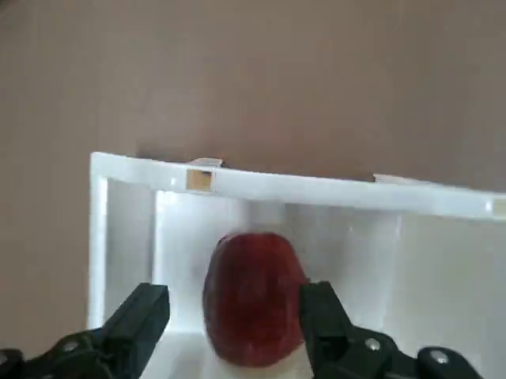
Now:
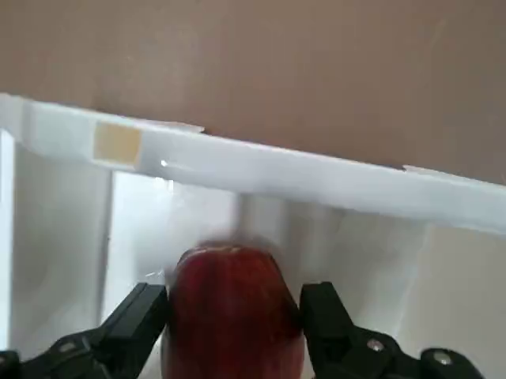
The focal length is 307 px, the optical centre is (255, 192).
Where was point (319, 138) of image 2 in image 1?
[308, 160]
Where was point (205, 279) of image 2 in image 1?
[239, 267]
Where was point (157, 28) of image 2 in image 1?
[183, 90]
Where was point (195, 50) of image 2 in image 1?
[212, 104]
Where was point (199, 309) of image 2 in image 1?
[237, 287]
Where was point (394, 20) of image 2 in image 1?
[355, 70]
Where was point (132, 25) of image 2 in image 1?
[165, 90]
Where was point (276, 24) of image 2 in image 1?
[269, 81]
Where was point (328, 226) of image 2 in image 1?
[322, 226]
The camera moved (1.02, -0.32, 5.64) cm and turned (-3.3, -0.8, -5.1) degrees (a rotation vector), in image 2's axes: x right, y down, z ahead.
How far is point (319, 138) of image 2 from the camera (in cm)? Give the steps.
Match in image 1: (308, 160)
Lens distortion: small
With the camera's turn undone = (308, 160) rotated by (3.3, 0.8, 5.1) degrees = (316, 147)
Disparity in y = 147 - 138 = 9 px, too small to triangulate
Estimated depth ≈ 17.7 cm
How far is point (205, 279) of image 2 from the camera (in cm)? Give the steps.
Match in image 1: (239, 267)
Lens distortion: small
With the camera's turn undone = (239, 267) rotated by (3.3, 0.8, 5.1) degrees = (238, 247)
Disparity in x = 238 - 205 = 33 px
Pixels from centre = 238 - 255 = -17 px
Depth = (focal length · move right - pixels from centre · move ahead) / disparity = (307 · 1.02 - (-17) · 5.64) / 33 = (313.14 - (-95.88)) / 33 = 409.02 / 33 = 12.4 cm
